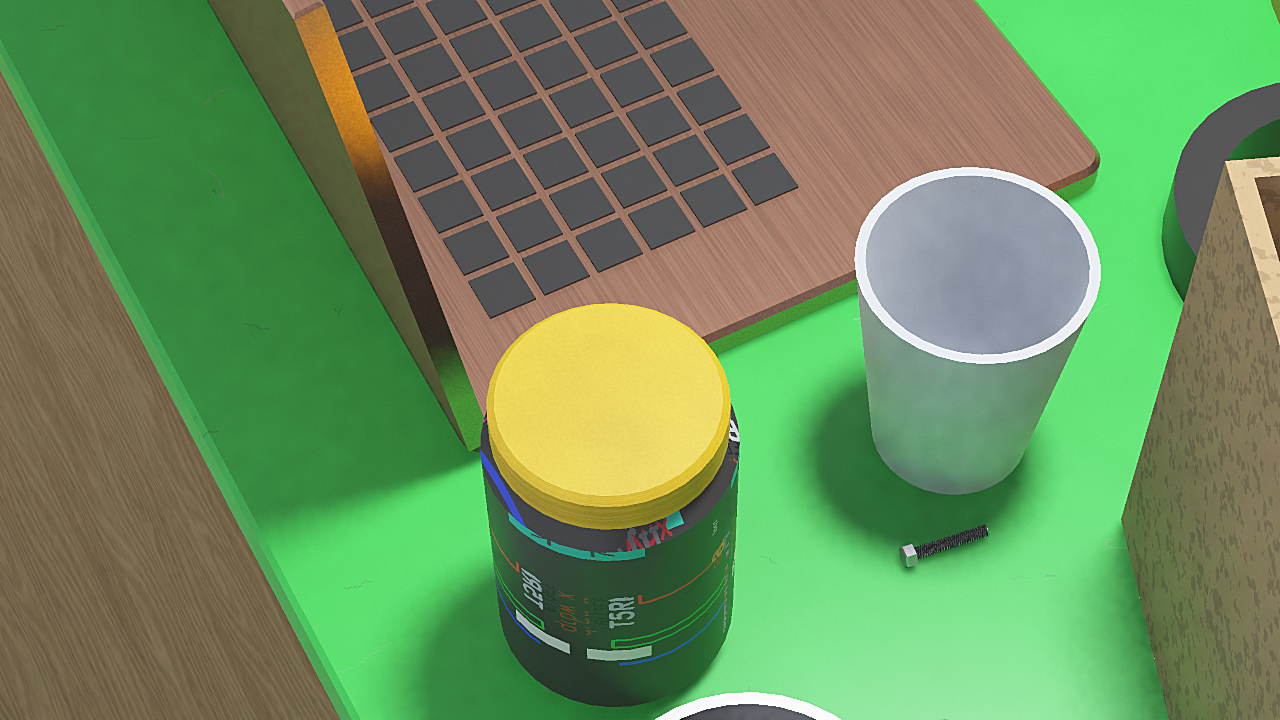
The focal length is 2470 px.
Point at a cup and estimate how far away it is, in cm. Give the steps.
Location: (970, 297)
Edge pixels: (885, 462), (1019, 176)
Apparent span = √((1019 - 885)² + (462 - 176)²) = 316 px
Physical span ≈ 9.9 cm
Distance = focal length · physical span / apparent span = 2470 · 9.9 / 316 = 77.4 cm
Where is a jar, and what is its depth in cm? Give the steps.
Location: (612, 502)
Edge pixels: (487, 511), (737, 499)
Apparent span = √((737 - 487)² + (511 - 499)²) = 250 px
Physical span ≈ 6.6 cm
Distance = focal length · physical span / apparent span = 2470 · 6.6 / 250 = 65.2 cm
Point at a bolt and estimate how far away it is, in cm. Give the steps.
Location: (940, 545)
Edge pixels: (900, 558), (987, 529)
Apparent span = √((987 - 900)² + (558 - 529)²) = 92 px
Physical span ≈ 2.9 cm
Distance = focal length · physical span / apparent span = 2470 · 2.9 / 92 = 77.9 cm
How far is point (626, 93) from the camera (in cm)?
82.4
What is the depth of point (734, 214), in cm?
79.5
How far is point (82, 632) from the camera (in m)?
1.77
